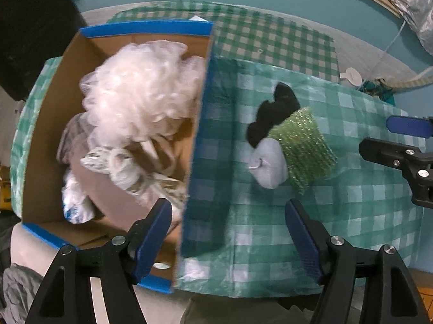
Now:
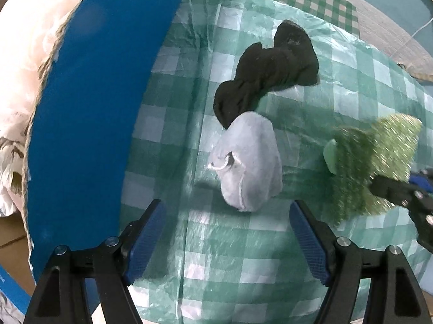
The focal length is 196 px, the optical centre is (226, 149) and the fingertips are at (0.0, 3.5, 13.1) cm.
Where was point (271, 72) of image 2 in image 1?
[275, 116]
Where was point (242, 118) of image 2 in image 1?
[263, 141]
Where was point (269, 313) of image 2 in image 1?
[294, 272]
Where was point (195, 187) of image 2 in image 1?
[240, 183]
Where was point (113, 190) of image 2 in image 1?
[188, 190]
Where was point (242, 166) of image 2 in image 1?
[268, 163]
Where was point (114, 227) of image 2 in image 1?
[190, 214]
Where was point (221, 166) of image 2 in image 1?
[256, 166]
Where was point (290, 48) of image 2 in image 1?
[283, 100]
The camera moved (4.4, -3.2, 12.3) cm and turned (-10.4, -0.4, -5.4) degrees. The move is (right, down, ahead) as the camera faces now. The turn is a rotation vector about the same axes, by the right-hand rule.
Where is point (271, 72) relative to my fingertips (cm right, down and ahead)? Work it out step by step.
In image 1: (275, 116)
Lens distortion: too large to triangulate
Estimated depth: about 13.1 cm
Right of the camera: about 3.2 cm
Down from the camera: about -5.5 cm
From the fingertips = (right, down, depth) - fingertips = (3.2, -5.5, 13.1) - (0.0, 3.5, 13.1) = (3.2, -9.0, 0.0) cm
Between the fingers? no
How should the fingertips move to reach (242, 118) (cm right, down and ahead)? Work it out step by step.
In image 1: (263, 141)
Lens distortion: small
Corrected for the turn = (263, 141) rotated by (10.4, 0.4, 5.4) degrees = (268, 108)
Disparity in x = 268 - 242 = 26 px
Pixels from centre = 268 - 226 = 42 px
Depth = (focal length * move right - pixels from centre * move ahead) / disparity = (196 * 4.4 - 42 * 12.3) / 26 = (862.4 - 516.6) / 26 = 345.8 / 26 = 13.3 cm
Right of the camera = (x - centre x) * depth / focal length = (242 - 226) * 13.3 / 196 = 1.1 cm
Down from the camera = (y - centre y) * depth / focal length = (118 - 149) * 13.3 / 196 = -2.1 cm
From the fingertips = (right, down, depth) - fingertips = (1.1, -2.1, 13.3) - (0.0, 3.5, 13.1) = (1.1, -5.6, 0.2) cm
Between the fingers? no
